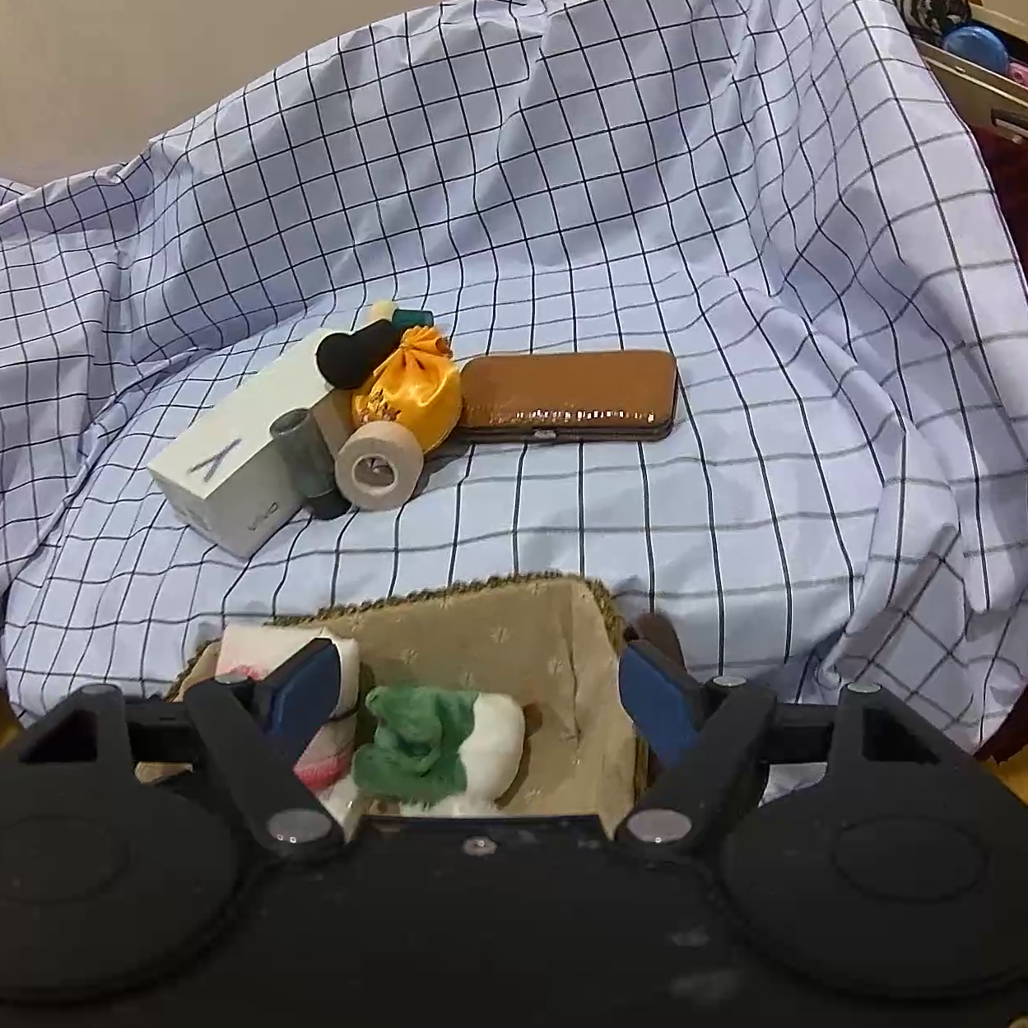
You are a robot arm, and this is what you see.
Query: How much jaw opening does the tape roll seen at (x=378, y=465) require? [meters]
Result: It measures about 0.049 m.
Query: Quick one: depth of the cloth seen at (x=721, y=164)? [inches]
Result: Roughly 17.8 in.
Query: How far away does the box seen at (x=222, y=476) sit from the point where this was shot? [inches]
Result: 13.8 in from the camera.
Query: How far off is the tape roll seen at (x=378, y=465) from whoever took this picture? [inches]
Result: Approximately 14.6 in.
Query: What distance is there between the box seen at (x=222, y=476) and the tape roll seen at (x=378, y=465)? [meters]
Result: Somewhere around 0.097 m.
